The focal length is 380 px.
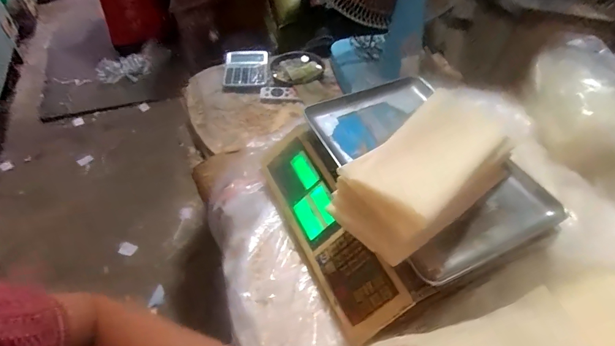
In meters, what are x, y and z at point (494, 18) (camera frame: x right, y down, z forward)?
(0.447, -0.370, 0.918)

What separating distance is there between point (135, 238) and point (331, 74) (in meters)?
0.76

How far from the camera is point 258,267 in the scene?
554mm

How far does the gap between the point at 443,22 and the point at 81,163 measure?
1265 mm

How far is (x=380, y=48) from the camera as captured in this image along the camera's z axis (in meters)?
0.89

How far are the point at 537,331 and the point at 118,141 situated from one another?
60.54 inches

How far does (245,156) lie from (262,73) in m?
0.27

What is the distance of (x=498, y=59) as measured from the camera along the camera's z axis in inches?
38.33

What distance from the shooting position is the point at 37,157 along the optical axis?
4.419 ft

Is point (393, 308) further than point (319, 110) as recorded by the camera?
No

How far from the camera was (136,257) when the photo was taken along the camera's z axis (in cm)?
113.7

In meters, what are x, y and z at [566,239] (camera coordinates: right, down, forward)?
(0.383, 0.098, 0.567)

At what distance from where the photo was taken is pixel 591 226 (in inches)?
23.17

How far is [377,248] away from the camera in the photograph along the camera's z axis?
0.46 m

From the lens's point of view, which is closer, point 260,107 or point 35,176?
point 260,107

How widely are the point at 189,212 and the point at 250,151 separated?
67.2cm

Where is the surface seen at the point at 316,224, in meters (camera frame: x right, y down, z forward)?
(0.013, 0.075, 0.563)

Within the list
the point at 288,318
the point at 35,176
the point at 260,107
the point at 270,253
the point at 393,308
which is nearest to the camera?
the point at 393,308

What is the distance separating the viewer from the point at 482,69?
100.7 cm

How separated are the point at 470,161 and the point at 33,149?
1.45 metres

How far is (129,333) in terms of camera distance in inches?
13.38

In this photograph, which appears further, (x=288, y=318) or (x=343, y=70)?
(x=343, y=70)

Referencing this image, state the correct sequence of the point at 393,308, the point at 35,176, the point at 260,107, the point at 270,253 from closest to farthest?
1. the point at 393,308
2. the point at 270,253
3. the point at 260,107
4. the point at 35,176
